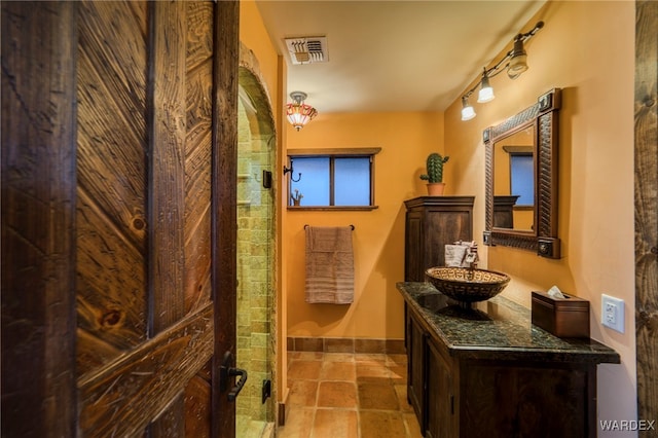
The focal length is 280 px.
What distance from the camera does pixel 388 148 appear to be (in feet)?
10.00

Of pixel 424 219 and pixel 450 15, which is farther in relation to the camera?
pixel 424 219

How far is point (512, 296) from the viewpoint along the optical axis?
69.6 inches

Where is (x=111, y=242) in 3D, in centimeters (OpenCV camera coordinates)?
(-35, 4, 46)

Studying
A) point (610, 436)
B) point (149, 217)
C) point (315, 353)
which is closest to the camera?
point (149, 217)

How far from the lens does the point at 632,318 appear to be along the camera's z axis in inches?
39.9

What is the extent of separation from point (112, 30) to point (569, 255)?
1804 millimetres

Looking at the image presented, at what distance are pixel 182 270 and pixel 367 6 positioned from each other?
1.67m

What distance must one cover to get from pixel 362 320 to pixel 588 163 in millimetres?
2374

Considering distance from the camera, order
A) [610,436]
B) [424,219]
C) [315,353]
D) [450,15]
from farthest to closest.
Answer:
1. [315,353]
2. [424,219]
3. [450,15]
4. [610,436]

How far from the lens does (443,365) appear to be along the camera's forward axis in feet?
4.63

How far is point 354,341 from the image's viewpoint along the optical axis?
3016 millimetres

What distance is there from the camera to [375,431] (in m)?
1.91

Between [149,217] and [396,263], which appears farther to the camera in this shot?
[396,263]

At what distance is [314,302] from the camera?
9.72ft

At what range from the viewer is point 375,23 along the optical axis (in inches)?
65.6

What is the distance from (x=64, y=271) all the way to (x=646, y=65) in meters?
1.67

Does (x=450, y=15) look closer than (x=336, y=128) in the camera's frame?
Yes

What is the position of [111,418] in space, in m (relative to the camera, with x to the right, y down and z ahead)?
(-0.34, 0.31, 0.43)

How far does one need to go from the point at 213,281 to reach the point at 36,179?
47 centimetres

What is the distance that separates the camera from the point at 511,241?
1.78 meters

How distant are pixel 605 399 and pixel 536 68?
1644 mm

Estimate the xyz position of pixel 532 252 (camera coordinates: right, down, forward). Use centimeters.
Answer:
(116, 19, 159)
